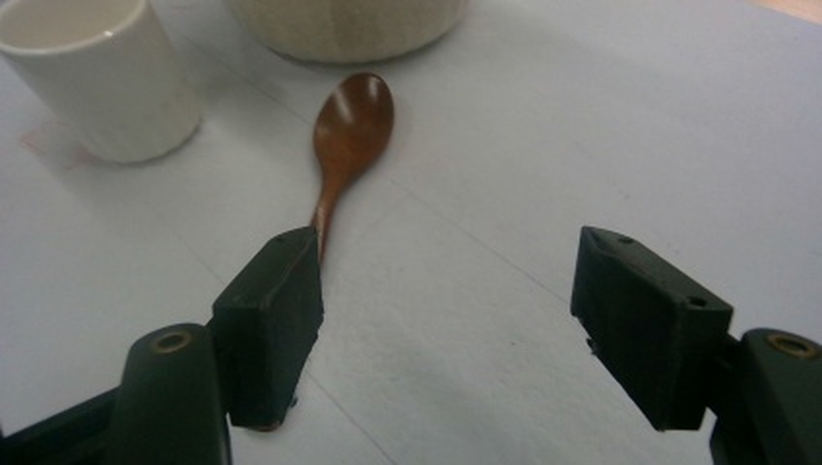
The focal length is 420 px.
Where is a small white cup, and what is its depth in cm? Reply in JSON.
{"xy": [86, 49], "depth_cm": 16.9}
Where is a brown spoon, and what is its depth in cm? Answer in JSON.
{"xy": [355, 121], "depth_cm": 22.1}
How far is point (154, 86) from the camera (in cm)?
19.7
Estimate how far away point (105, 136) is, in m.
0.201
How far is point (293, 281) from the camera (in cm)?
8.1
